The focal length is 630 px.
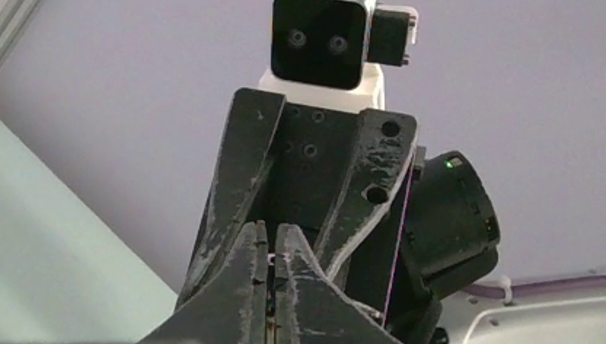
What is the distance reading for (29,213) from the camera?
2.420 feet

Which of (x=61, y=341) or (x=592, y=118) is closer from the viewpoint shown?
(x=61, y=341)

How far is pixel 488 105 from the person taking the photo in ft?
2.537

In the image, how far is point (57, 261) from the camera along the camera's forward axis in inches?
27.78

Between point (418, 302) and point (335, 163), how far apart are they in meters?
0.130

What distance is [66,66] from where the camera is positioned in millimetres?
884

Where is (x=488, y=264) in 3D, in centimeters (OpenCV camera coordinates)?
(10.2, 5.1, 35.0)

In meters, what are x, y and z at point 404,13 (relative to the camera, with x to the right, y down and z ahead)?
(0.043, -0.067, 0.267)

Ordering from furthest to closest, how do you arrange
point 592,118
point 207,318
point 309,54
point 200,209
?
1. point 200,209
2. point 592,118
3. point 309,54
4. point 207,318

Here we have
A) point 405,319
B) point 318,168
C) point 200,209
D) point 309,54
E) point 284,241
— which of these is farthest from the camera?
point 200,209

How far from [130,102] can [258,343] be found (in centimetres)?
82.9

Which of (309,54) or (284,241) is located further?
(309,54)

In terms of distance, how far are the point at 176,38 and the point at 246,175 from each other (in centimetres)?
66.6

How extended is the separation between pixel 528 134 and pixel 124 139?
53.7 centimetres

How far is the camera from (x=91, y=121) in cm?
88.6

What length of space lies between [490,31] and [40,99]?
2.062ft

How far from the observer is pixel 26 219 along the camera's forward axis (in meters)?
0.722

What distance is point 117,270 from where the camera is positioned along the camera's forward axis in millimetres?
774

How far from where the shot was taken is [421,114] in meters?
0.791

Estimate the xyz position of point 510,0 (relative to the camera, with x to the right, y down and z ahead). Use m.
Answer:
(0.248, -0.205, 0.754)

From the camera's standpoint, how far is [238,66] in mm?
832

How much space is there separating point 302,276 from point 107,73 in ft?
2.714

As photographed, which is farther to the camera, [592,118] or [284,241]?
[592,118]
